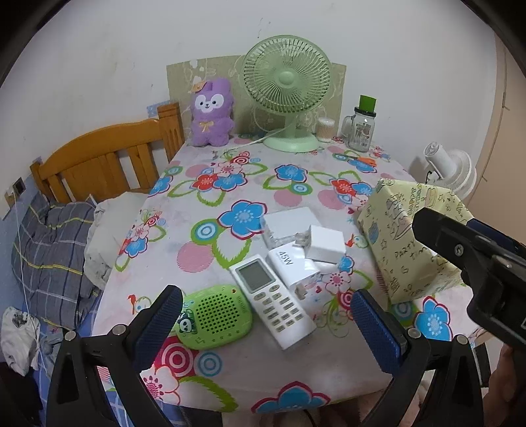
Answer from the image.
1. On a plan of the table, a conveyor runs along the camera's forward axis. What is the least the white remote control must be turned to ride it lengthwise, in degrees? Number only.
32
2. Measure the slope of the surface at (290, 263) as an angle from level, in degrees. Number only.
4
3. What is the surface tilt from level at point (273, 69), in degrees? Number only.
83
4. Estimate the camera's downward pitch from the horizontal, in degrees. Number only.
41
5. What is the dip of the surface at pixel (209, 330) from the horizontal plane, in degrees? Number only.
3
